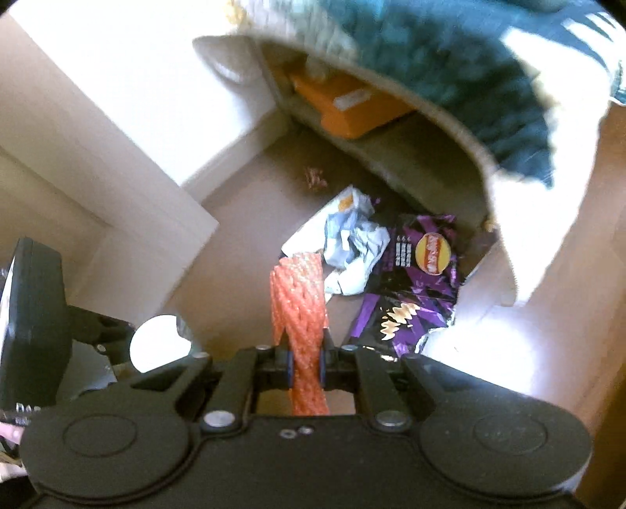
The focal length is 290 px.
Question: What distance separates point [397, 233] from the camera? Use inches.
Answer: 15.6

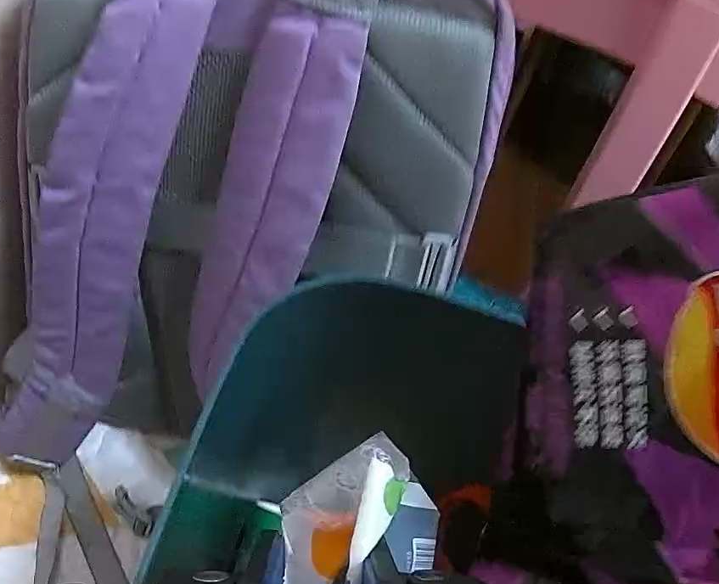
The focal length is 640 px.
Question: What distance separates point [281, 128] from the camera? Use inches.
Answer: 13.0

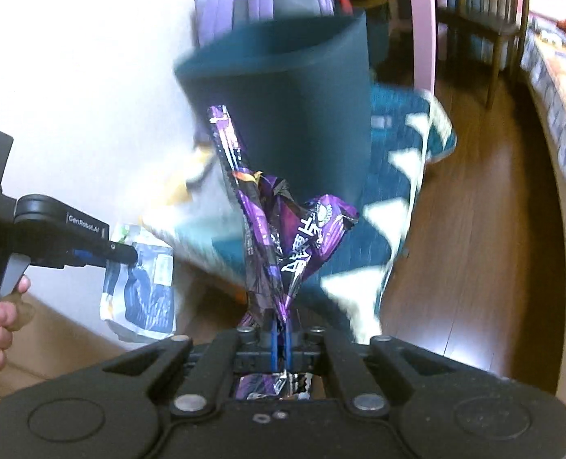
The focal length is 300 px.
Question: What distance separates point [137, 58] from the camera? Use inches.
Answer: 19.4

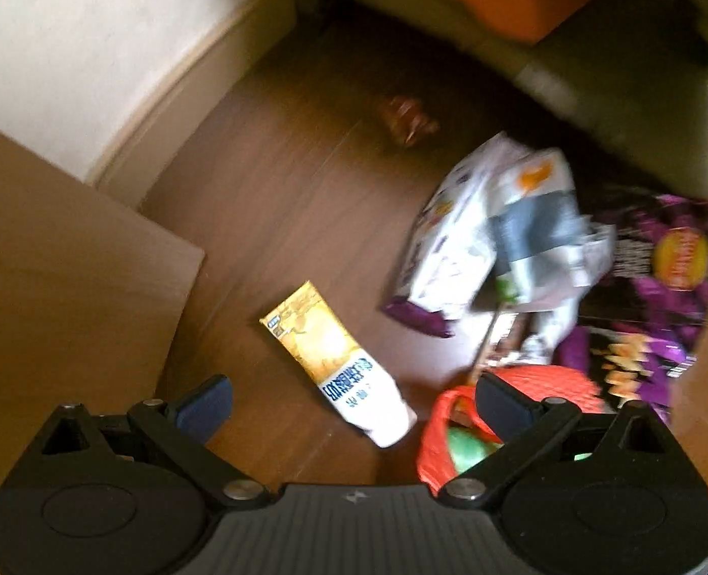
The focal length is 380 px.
Question: What distance separates point [576, 115] from the camera? Use inches.
Answer: 8.9

